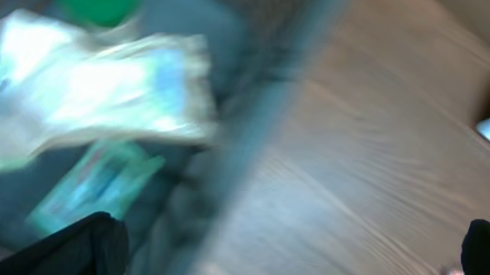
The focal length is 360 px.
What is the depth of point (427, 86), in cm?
57.8
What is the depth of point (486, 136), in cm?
57.9
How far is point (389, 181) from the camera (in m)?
0.530
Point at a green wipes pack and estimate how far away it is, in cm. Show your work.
Pixel: (102, 186)
Endpoints: (72, 169), (123, 215)
Size in pixels = √((123 − 72)² + (215 − 169)²) = 69 px
Actual size ≈ 7.3 cm
Depth = focal length × actual size ÷ size in pixels = 360 × 7.3 ÷ 69 = 38.1 cm
